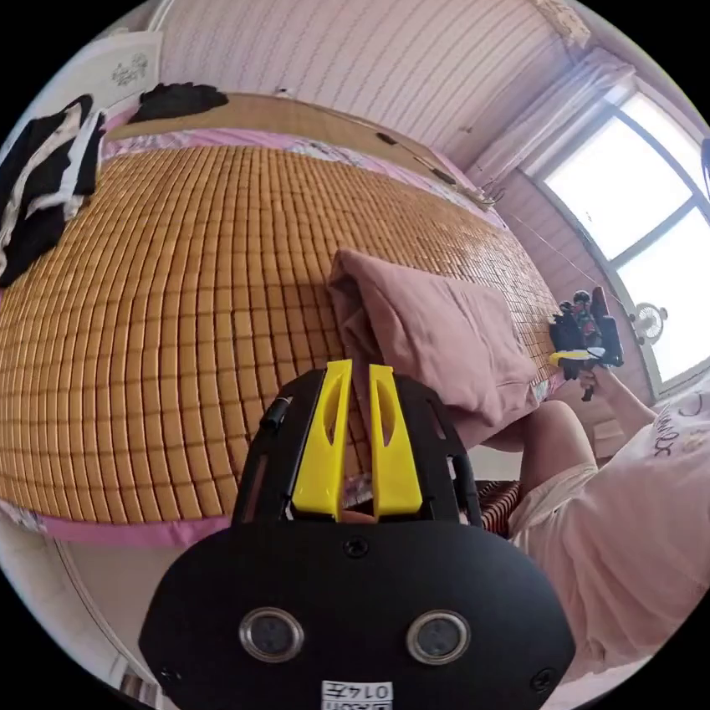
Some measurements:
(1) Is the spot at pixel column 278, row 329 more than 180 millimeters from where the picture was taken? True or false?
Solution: true
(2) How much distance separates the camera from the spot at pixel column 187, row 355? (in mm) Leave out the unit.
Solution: 266
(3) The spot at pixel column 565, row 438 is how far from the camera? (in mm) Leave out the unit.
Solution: 445
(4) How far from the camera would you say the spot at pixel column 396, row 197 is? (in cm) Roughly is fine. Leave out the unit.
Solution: 72
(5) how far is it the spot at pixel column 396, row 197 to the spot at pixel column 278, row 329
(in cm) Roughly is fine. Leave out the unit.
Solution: 69
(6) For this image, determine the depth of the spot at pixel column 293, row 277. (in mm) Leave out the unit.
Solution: 384
